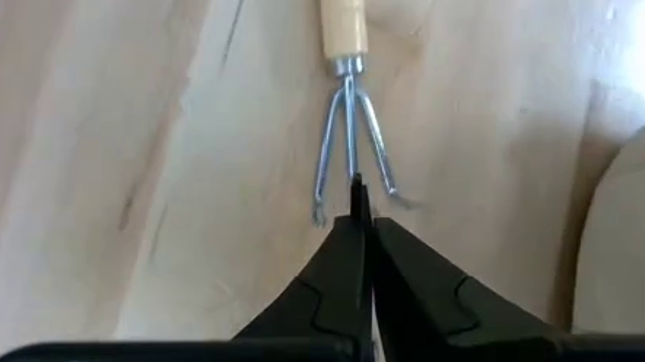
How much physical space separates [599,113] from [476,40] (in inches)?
2.87

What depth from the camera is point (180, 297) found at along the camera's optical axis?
0.17 meters

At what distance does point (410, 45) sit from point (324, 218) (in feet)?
0.26

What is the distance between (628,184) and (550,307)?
0.07 meters

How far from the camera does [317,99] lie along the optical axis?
0.19 metres

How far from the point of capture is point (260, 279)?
0.599ft

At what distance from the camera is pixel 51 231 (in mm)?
164

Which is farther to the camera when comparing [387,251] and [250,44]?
[250,44]

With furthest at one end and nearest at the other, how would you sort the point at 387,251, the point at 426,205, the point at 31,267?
1. the point at 426,205
2. the point at 31,267
3. the point at 387,251

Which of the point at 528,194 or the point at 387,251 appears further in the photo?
the point at 528,194

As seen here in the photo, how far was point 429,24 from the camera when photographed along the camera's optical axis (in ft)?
0.66

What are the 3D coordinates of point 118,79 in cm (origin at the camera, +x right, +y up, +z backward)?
(-7.2, 3.6, -16.9)

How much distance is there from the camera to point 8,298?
6.36 inches

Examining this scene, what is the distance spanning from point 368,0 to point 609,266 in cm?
14.3

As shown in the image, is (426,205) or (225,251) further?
(426,205)

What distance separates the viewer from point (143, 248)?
0.17m

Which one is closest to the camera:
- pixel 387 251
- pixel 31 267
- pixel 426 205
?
pixel 387 251

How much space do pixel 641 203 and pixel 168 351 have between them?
194 millimetres

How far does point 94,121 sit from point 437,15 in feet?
0.47

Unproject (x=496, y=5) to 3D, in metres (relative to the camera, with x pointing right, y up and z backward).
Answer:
(0.078, 0.079, -0.208)

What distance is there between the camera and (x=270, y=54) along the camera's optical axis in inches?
7.19

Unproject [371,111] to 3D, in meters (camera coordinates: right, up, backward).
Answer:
(0.020, 0.028, -0.194)

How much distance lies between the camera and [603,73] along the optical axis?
224 mm
